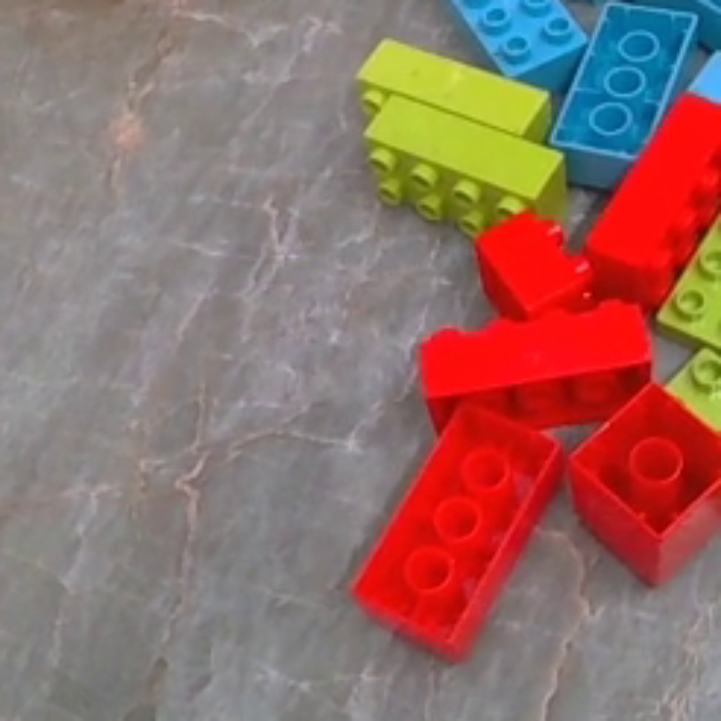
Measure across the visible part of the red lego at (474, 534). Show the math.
True size ≈ 3.4 cm
Opposite edges: (407, 498), (517, 558)
Size in pixels = √((517 - 407)² + (558 - 498)²) = 125 px
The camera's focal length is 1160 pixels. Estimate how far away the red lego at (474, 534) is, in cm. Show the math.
Depth = focal length · true size / size in pixels = 1160 · 3.4 / 125 = 31.6 cm
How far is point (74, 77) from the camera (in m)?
0.462
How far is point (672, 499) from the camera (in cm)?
29.3
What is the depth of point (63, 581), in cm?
35.2
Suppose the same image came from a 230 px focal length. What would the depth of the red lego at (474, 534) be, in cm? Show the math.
Depth = focal length · true size / size in pixels = 230 · 3.4 / 125 = 6.3 cm
